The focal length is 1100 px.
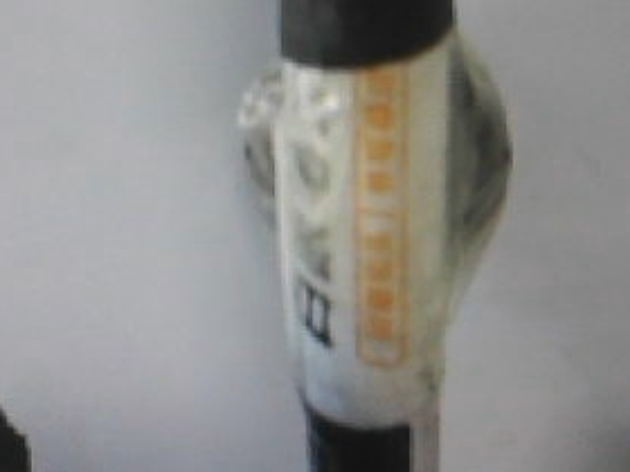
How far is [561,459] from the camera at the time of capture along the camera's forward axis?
15.0cm

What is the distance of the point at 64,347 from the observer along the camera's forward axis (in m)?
0.148

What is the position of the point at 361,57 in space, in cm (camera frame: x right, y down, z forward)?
(0.4, -1.6, 9.9)

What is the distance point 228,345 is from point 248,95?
3.6cm

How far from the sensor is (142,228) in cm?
13.9

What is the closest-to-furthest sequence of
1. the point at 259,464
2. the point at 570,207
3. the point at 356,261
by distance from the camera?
the point at 356,261 → the point at 570,207 → the point at 259,464

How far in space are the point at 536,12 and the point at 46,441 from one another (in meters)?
0.089

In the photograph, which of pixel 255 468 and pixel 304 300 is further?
pixel 255 468

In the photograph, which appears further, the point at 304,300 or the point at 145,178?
the point at 145,178

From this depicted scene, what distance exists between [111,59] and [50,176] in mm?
18

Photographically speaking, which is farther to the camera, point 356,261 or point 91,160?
point 91,160

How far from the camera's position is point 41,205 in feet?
0.455

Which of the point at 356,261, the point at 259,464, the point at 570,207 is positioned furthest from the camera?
the point at 259,464

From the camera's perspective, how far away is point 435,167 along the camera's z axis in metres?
0.108

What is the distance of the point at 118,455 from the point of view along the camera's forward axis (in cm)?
15.6

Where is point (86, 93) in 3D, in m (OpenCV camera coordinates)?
(-0.027, -0.017, 0.131)

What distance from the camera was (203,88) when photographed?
12.9 centimetres

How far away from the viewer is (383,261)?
110 millimetres

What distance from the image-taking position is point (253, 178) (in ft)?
0.430

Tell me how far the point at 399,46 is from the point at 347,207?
0.68 inches

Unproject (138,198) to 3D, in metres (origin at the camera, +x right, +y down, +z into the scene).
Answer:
(-0.022, -0.005, 0.137)
